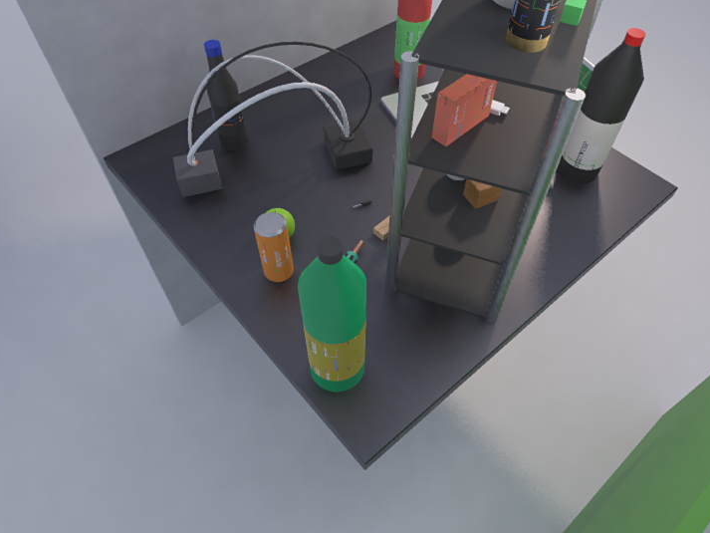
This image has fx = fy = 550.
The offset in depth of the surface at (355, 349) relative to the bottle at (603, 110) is -216 millimetres.
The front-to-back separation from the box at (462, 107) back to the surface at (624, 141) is 1535 millimetres.
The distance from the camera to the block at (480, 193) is 857 millimetres.
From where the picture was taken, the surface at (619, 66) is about 940 millimetres away.
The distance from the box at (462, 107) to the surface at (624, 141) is 1842 millimetres.
